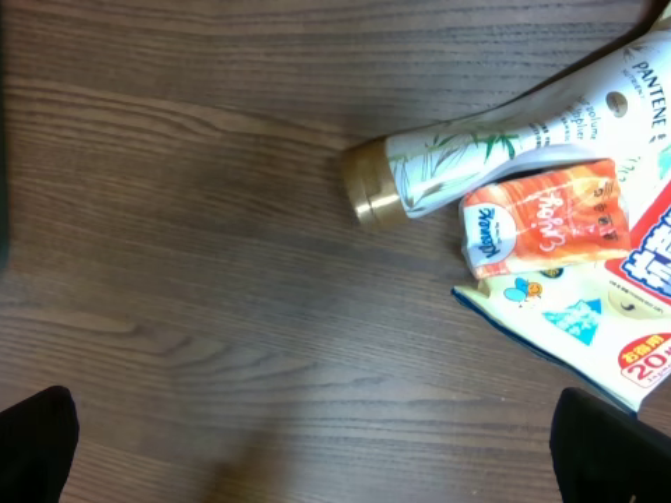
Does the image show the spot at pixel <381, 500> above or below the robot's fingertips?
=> below
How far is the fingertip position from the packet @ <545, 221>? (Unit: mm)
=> ~193 mm
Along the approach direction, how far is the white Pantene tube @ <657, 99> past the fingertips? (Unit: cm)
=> ~13.8 cm
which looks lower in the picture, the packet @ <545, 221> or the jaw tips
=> the jaw tips
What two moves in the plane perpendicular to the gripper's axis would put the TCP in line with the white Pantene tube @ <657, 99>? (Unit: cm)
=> right by 15.6 cm and up by 4.5 cm
